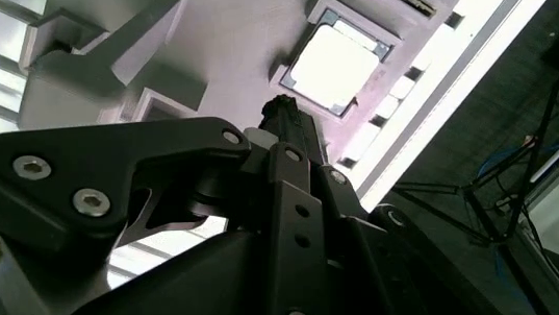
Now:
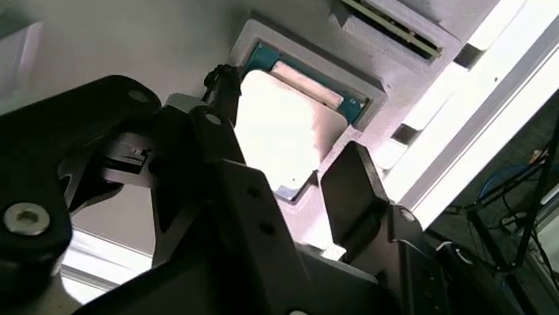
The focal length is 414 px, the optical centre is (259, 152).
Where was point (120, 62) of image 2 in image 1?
[234, 22]
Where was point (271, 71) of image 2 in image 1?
[333, 26]
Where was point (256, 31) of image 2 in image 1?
[326, 2]
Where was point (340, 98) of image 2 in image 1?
[375, 44]
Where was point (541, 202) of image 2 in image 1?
[531, 181]
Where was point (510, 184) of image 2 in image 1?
[503, 166]
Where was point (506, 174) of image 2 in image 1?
[500, 158]
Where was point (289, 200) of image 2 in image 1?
[338, 115]
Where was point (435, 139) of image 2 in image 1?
[432, 78]
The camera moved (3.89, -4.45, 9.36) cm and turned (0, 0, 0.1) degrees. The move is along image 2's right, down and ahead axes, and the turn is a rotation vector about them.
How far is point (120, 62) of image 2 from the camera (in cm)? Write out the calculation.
In image 1: (234, 22)
Lens distortion: small
Corrected for the turn = (234, 22) rotated by (0, 0, -0.1) degrees = (234, 22)
Parallax in x = 234 - 120 = 114 px
Pixels from centre = 234 - 259 = -25 px
Depth = (focal length * move right - pixels from centre * move ahead) / parallax = (414 * 3.89 - (-25) * 9.36) / 114 = (1610.46 - (-234)) / 114 = 1844.46 / 114 = 16.2 cm
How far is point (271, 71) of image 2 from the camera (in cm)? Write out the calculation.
In image 1: (333, 26)
Lens distortion: small
Corrected for the turn = (333, 26) rotated by (0, 0, -0.1) degrees = (333, 26)
Parallax in x = 333 - 271 = 62 px
Pixels from centre = 333 - 259 = 74 px
Depth = (focal length * move right - pixels from centre * move ahead) / parallax = (414 * 3.89 - 74 * 9.36) / 62 = (1610.46 - 692.64) / 62 = 917.82 / 62 = 14.8 cm
